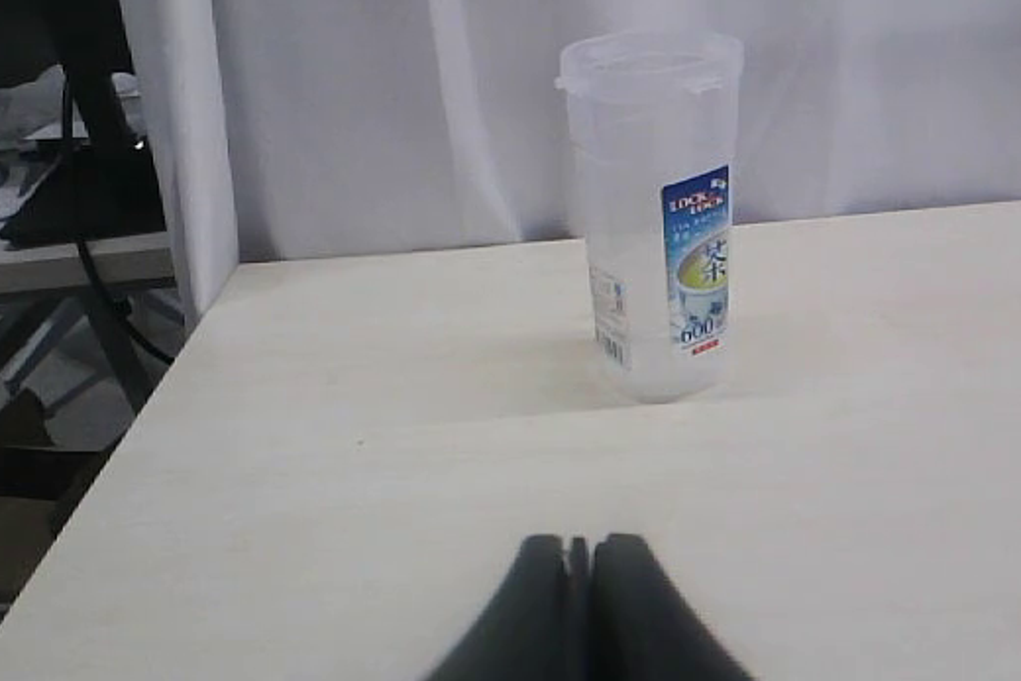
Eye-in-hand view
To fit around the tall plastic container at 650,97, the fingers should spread 7 cm.
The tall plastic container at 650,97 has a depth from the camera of 41 cm.
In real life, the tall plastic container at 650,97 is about 18 cm long.
